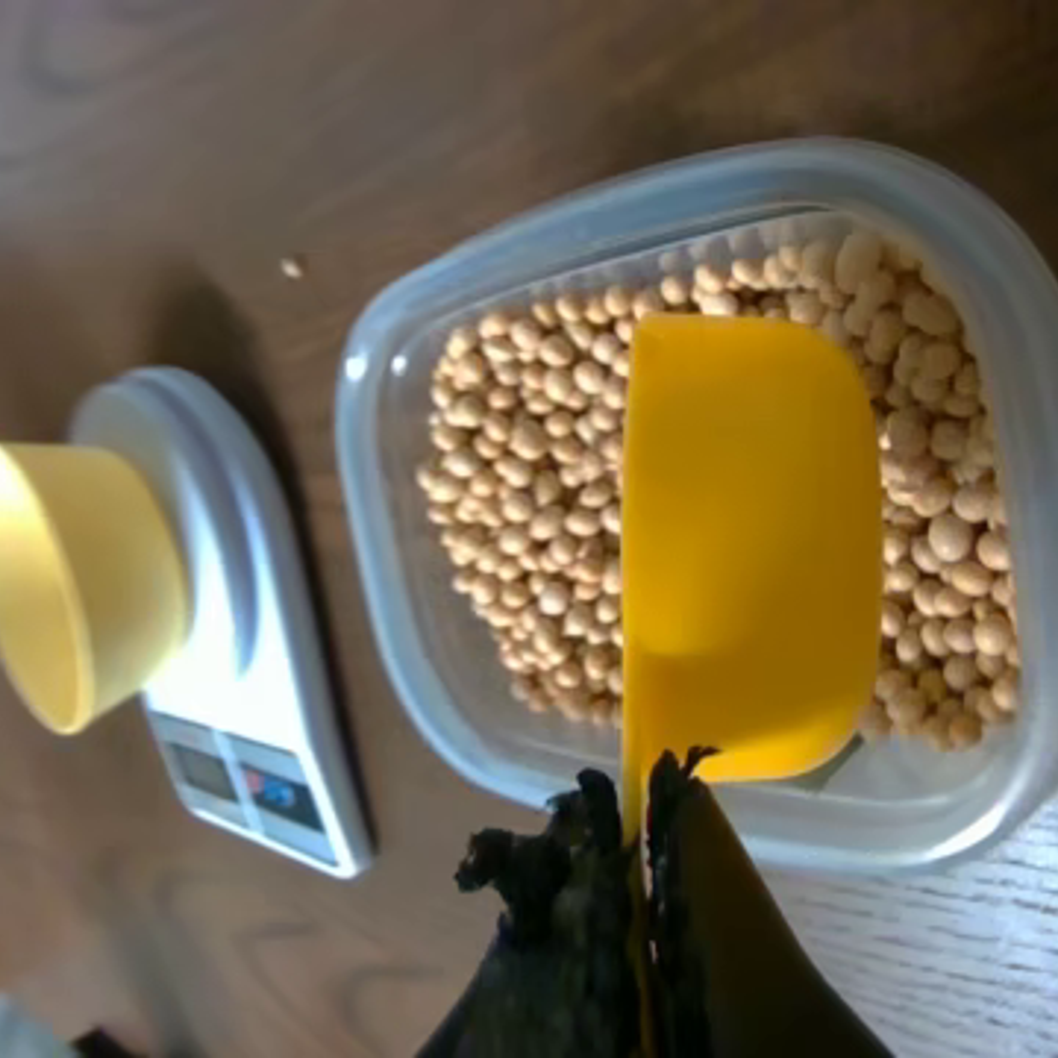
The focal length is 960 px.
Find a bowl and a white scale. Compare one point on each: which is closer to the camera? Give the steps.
Bowl: at (900, 806), depth ≈ 15.3 cm
White scale: at (242, 709), depth ≈ 40.6 cm
Compare the depths: 15.3 < 40.6
Answer: bowl
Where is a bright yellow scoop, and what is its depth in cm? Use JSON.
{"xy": [750, 439], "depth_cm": 11.5}
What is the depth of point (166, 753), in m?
0.486
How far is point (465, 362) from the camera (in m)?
0.213
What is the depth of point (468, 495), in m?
0.225
